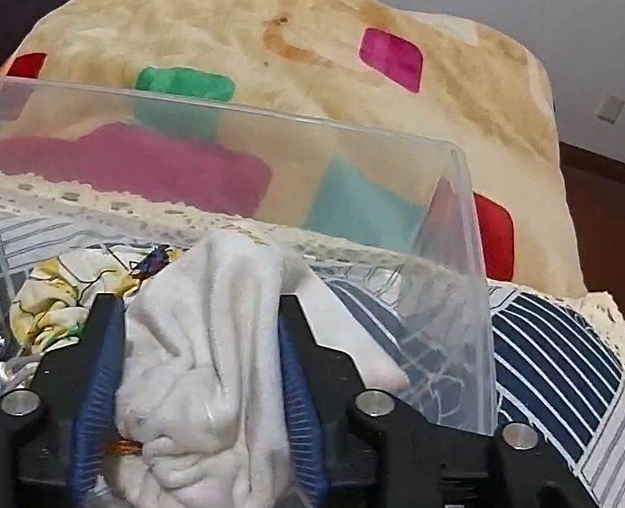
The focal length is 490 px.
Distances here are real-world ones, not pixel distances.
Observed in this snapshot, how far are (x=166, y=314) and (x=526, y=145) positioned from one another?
0.58 m

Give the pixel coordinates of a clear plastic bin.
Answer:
(207, 133)

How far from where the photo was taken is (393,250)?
238mm

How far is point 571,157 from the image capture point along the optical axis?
157.2 centimetres

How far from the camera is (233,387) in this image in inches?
4.20

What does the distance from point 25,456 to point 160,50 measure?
19.62 inches

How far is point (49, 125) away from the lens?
0.677ft

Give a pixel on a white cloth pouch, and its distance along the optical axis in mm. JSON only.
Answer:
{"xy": [207, 381], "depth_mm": 107}

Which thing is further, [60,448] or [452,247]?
[452,247]

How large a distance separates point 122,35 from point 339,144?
0.41 meters

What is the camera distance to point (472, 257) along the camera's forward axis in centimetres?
14.8

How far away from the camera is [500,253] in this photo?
43.6 centimetres

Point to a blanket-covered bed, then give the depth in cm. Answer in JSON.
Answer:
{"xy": [286, 77], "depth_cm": 49.8}

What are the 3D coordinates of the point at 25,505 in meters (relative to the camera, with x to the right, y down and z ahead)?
(-0.040, 0.040, 0.059)

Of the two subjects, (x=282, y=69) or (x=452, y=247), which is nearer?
(x=452, y=247)

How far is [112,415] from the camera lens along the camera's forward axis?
0.312ft

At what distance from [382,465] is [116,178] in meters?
0.20

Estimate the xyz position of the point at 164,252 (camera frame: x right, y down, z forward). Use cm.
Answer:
(-6.1, 0.0, 19.8)

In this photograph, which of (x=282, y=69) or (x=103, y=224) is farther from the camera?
(x=282, y=69)

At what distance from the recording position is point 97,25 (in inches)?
19.67
